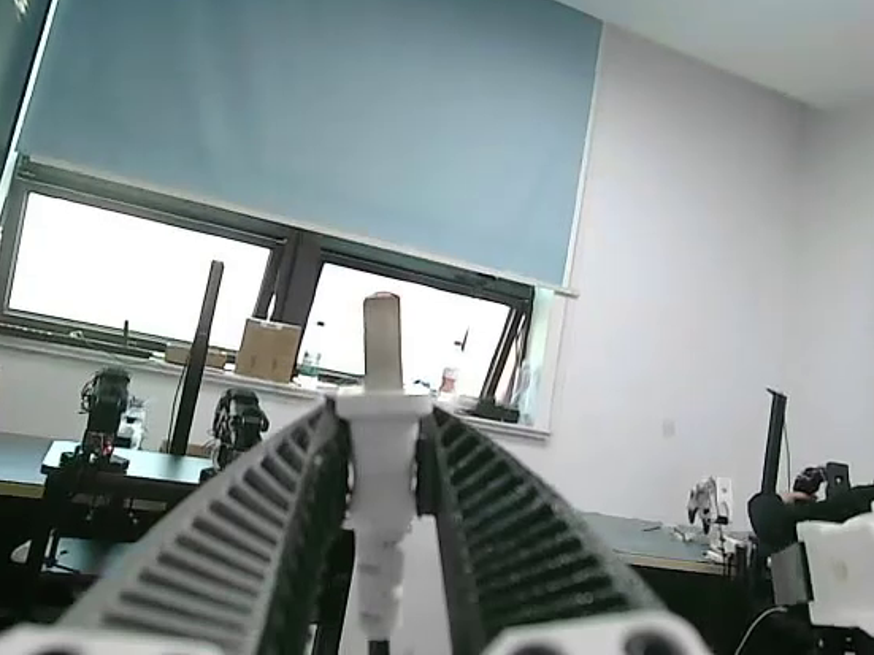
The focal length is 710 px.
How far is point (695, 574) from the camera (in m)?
2.220
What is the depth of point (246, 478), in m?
0.100
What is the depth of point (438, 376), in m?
2.533
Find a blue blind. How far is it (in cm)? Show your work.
Pixel: (308, 116)
Edges: (61, 3), (586, 131)
Size in pixels = sqrt((586 - 61)**2 + (131 - 3)**2) = 540 px
True size ~ 170.7 cm
Distance = focal length * true size / size in pixels = 710 * 170.7 / 540 = 224.4 cm
